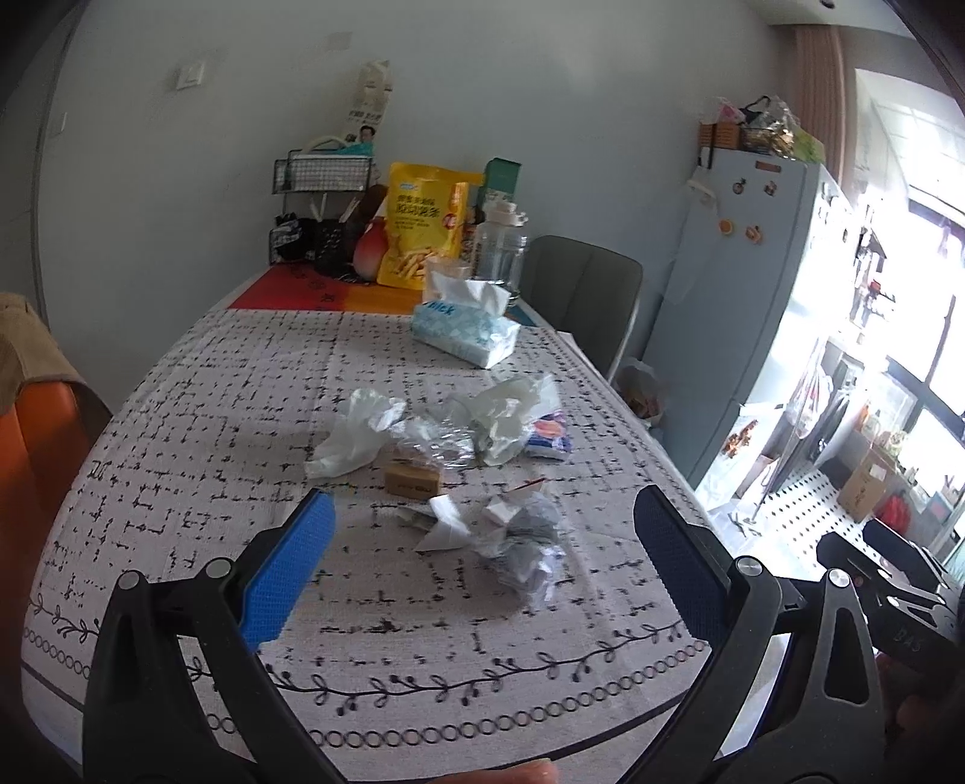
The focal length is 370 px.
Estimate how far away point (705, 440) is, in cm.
115.8
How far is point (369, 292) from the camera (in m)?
0.749
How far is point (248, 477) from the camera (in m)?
0.274
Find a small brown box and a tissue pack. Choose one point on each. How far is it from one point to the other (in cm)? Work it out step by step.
Small brown box: at (420, 483), depth ≈ 29.2 cm
Tissue pack: at (470, 333), depth ≈ 53.0 cm
Gap in the image plane ≈ 15.9 cm
Depth gap = 53.0 − 29.2 = 23.8 cm
Total distance = √(gap in the image plane² + depth gap²) = √(15.9² + 23.8²) = 28.6 cm
